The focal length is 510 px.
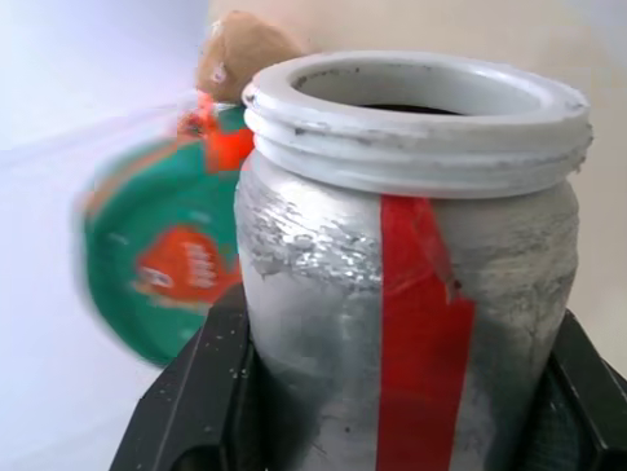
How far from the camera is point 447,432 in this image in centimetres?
6.2

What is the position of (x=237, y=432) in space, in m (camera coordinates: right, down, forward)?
(-0.009, 0.023, 0.060)

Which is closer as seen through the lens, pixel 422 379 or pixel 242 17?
pixel 422 379

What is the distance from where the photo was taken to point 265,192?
0.062m

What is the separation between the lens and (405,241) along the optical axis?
5.4 cm

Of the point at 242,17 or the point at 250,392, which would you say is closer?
the point at 250,392

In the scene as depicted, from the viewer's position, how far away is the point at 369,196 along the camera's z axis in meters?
0.055

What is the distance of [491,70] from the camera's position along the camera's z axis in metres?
0.072

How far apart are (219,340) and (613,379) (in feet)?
0.170

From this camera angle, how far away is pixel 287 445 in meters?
0.070

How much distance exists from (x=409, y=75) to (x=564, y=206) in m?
0.030

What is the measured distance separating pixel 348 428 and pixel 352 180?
3.1 centimetres

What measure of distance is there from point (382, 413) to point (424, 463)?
11 millimetres

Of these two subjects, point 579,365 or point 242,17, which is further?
point 242,17

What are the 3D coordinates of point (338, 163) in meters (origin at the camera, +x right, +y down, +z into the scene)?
(0.003, -0.008, 0.055)

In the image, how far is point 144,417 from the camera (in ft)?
0.199

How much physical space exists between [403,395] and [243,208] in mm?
30

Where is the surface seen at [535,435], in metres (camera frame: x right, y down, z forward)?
(0.030, 0.027, 0.067)

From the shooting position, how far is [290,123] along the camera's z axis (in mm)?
57

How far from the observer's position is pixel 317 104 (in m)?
0.057
